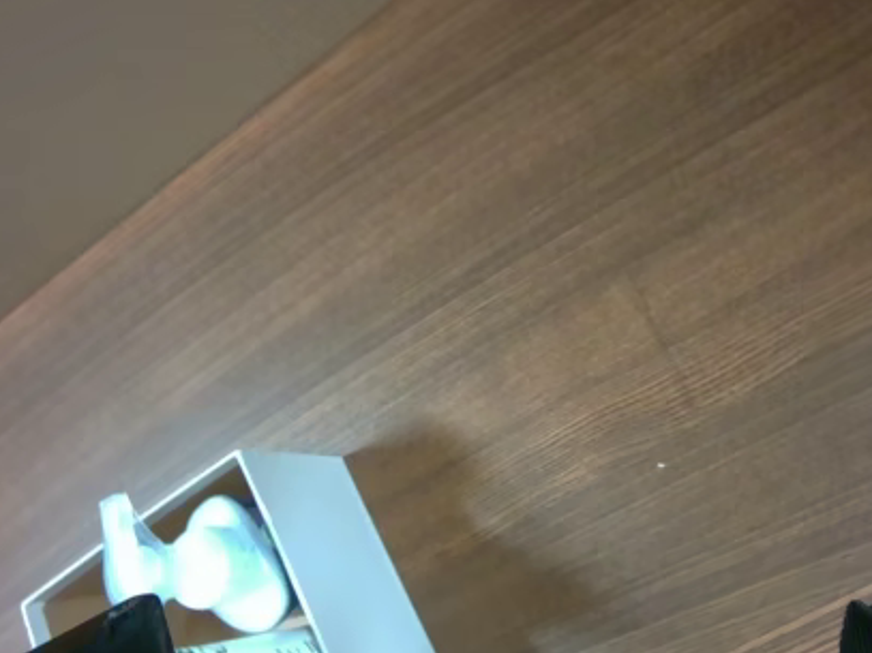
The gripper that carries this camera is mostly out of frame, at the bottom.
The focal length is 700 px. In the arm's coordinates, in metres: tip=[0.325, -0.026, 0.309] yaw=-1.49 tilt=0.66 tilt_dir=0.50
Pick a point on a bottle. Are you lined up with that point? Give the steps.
Bottle: at (217, 570)
Where the gripper would land if lowered vertically: (695, 530)
Offset right in the image ≈ -0.228 m
Offset up in the image ≈ -0.021 m
Image right, in the arm's axes = (cos(yaw), sin(yaw)) = (cos(-1.49), sin(-1.49)) = (0.081, -0.997)
Image up, in the arm's axes = (-sin(yaw), cos(yaw)) = (0.997, 0.081)
Move = offset right × image right + offset up × image up = -0.228 × (0.081, -0.997) + (-0.021) × (0.997, 0.081) = (-0.039, 0.226) m
Goal = tip + move = (0.325, -0.026) + (-0.039, 0.226) = (0.286, 0.200) m
Length of the move = √((-0.039)² + 0.226²) = 0.229 m
Lined up (within 0.02 m)? 0.229 ≥ 0.02, so no
